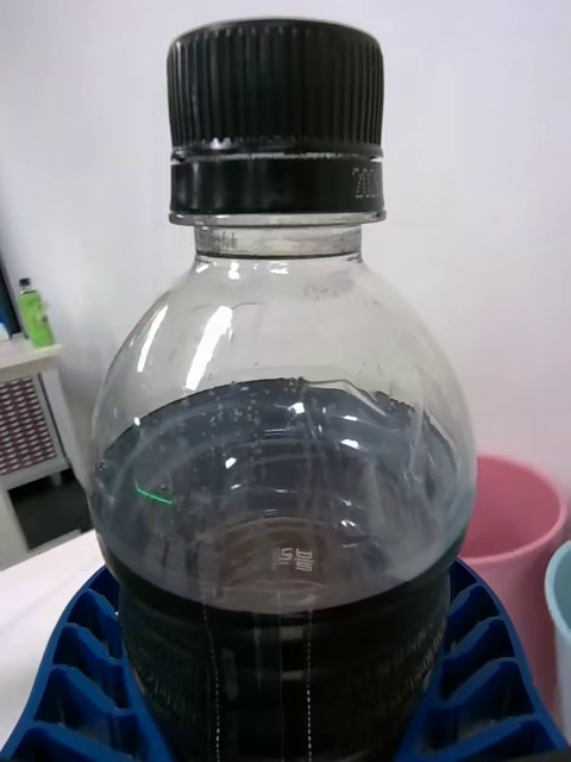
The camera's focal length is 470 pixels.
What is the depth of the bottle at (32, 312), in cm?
132.4
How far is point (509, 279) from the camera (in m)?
0.37
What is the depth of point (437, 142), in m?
0.38
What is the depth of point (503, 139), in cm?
34.2
